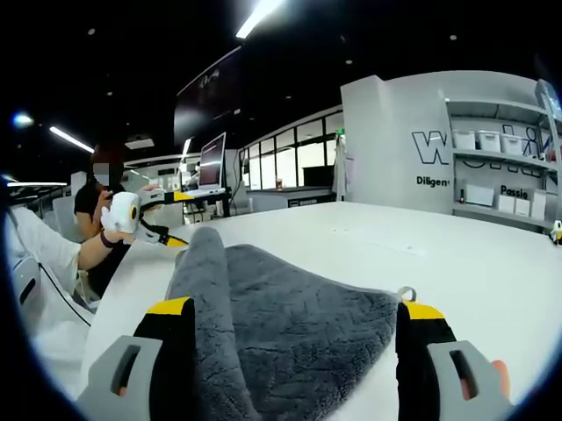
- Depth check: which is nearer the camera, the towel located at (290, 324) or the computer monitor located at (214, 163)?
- The towel
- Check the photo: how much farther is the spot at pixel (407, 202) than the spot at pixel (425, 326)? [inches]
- 86 in
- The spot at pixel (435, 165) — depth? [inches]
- 72 in
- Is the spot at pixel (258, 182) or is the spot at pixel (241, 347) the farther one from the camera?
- The spot at pixel (258, 182)
